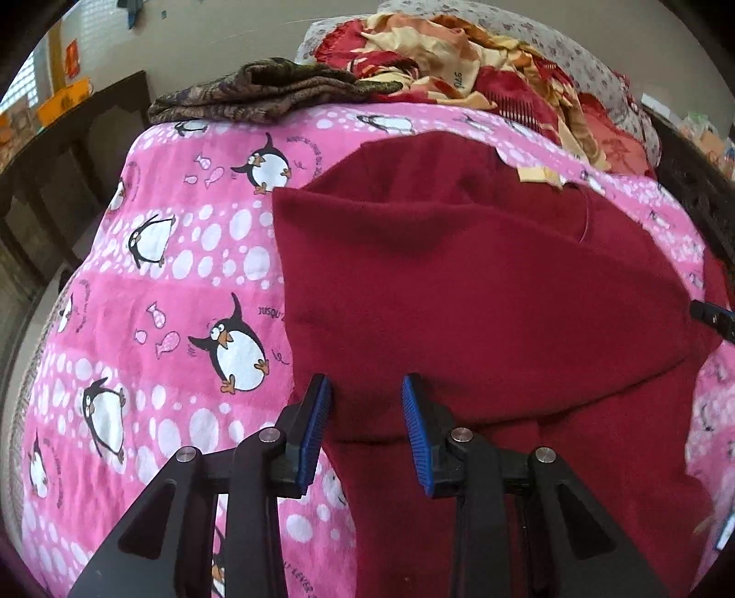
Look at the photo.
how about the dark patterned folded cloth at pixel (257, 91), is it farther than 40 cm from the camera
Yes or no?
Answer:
no
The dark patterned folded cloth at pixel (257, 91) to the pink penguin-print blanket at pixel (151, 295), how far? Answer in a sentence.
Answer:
The distance of the dark patterned folded cloth at pixel (257, 91) from the pink penguin-print blanket at pixel (151, 295) is about 17.2 cm.
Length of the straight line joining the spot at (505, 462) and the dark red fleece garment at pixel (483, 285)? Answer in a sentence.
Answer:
Going straight from the spot at (505, 462) to the dark red fleece garment at pixel (483, 285) covers 9.8 cm.
